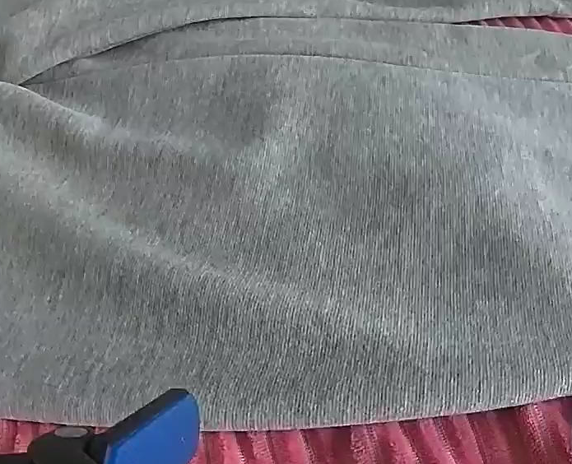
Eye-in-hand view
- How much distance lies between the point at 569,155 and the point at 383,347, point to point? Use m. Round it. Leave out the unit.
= 0.16
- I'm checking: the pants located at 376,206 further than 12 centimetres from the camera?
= yes
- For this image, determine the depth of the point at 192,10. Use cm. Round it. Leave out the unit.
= 40
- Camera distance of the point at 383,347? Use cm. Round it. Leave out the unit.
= 24
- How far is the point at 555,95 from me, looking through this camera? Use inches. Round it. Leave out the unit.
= 14
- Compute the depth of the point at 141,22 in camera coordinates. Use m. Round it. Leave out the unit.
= 0.39
